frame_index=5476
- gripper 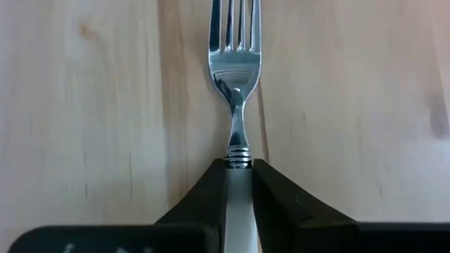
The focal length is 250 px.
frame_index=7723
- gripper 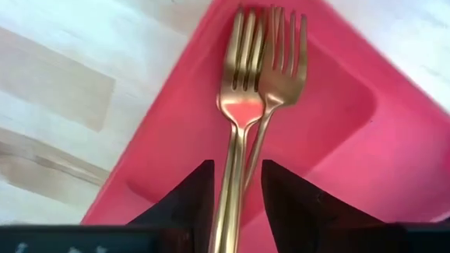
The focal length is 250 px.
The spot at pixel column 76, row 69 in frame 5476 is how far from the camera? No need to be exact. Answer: 0.11 m
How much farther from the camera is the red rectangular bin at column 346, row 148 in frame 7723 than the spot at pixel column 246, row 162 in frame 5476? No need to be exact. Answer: 0.07 m
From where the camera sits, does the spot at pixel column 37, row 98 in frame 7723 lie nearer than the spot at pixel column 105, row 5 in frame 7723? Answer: no
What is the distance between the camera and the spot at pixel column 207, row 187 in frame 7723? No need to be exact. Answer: 0.08 m
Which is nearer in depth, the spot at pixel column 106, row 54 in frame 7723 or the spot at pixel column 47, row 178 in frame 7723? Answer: the spot at pixel column 106, row 54 in frame 7723
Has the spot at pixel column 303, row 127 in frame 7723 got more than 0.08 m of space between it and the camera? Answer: yes
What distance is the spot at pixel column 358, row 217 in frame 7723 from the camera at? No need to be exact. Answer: 0.06 m
